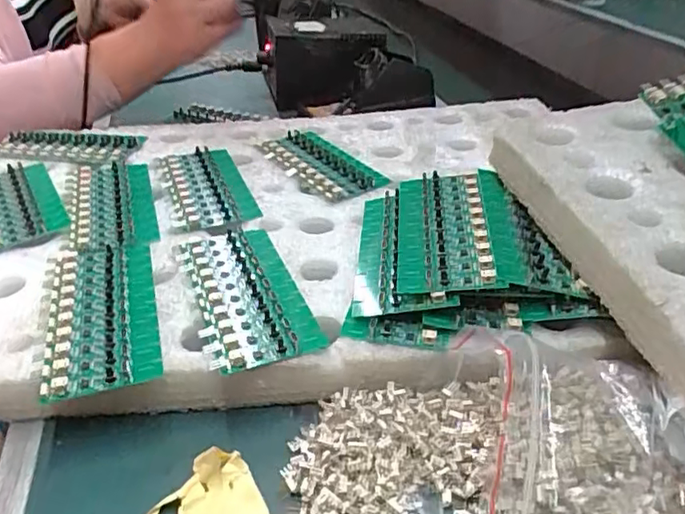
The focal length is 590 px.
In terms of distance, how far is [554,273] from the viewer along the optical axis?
35.2 centimetres

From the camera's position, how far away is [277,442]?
0.326m

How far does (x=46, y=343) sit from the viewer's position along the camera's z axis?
1.116ft

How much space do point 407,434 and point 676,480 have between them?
0.126 meters

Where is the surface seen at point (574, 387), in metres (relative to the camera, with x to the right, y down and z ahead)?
(0.126, 0.071, 0.322)

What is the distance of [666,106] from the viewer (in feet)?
1.314

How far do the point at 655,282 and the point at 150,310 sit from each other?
286mm

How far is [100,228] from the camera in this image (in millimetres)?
447

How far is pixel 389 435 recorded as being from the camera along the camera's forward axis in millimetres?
308

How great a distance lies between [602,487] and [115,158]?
47.5 cm

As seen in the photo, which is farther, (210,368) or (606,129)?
(606,129)

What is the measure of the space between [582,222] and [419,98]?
1.335ft

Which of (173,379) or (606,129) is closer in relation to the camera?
(173,379)

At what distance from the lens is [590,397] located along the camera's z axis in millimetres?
316

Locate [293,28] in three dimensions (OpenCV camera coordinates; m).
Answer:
(-0.062, -0.289, 0.751)

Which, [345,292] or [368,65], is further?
[368,65]

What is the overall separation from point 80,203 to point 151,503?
0.883 feet

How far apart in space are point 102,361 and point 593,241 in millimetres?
280

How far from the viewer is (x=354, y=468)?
0.298m

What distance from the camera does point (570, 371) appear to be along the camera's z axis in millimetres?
328

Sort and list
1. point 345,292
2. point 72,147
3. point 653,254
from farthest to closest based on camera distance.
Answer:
point 72,147, point 345,292, point 653,254

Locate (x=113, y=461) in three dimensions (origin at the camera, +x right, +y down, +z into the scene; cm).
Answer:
(-12.5, 11.2, 32.5)

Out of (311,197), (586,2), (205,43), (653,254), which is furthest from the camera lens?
(586,2)
